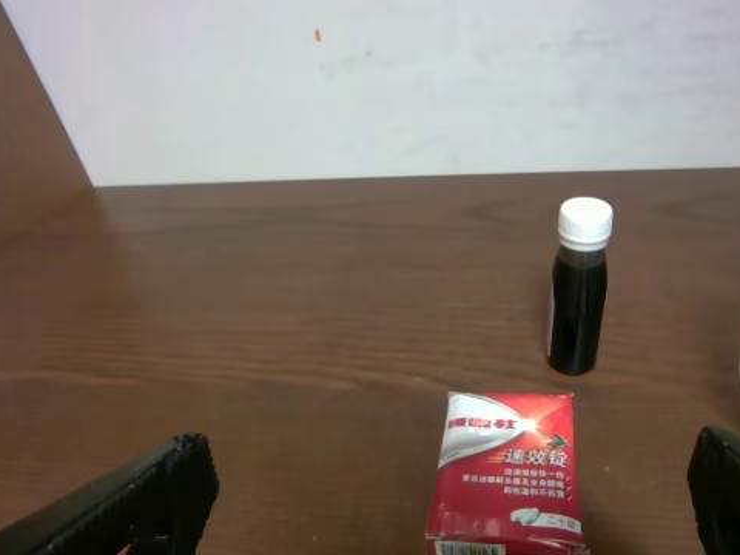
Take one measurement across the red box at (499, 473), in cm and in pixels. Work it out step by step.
Real size: about 5.6 cm
Edge pixels: (438, 473), (575, 473)
Size in the image = 575 - 438 = 137 px
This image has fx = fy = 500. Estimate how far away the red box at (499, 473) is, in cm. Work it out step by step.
Distance = focal length * real size / size in the image = 500 * 5.6 / 137 = 20.4 cm
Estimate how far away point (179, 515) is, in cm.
8.4
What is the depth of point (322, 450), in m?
0.294
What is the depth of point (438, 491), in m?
0.205
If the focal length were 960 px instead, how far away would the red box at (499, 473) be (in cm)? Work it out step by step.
Distance = focal length * real size / size in the image = 960 * 5.6 / 137 = 39.2 cm
